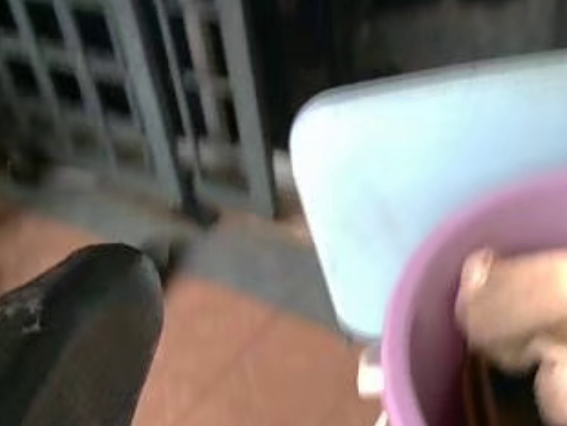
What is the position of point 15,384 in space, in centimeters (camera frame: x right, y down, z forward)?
(-2.3, 1.5, 6.7)

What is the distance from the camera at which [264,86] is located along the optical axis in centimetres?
125.9

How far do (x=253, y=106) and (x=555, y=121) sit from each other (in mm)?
764

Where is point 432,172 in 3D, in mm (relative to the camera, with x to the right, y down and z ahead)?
(97, -26, 474)

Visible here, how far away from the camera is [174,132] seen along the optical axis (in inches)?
51.51

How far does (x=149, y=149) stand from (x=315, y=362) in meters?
0.507

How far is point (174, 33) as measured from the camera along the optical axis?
1.229 meters

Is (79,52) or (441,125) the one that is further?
(79,52)

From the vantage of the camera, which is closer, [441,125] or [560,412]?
[560,412]

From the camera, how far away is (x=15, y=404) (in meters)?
0.065

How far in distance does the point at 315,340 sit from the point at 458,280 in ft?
2.260

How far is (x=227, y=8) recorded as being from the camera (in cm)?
111.2

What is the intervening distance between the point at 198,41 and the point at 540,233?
858 mm

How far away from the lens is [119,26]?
1.196 m

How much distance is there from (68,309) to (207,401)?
101.9 centimetres

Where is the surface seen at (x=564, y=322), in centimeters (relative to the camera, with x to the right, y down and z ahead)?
(15.8, 6.2, 40.3)

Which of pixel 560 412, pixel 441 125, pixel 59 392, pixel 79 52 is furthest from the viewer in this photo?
pixel 79 52

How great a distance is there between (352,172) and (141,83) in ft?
2.753

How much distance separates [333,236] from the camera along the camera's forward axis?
493 millimetres

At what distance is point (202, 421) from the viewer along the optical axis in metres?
1.039

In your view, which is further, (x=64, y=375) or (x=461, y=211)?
(x=461, y=211)

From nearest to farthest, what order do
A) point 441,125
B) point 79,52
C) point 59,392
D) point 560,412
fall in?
point 59,392, point 560,412, point 441,125, point 79,52

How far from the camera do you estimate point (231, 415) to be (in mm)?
1035
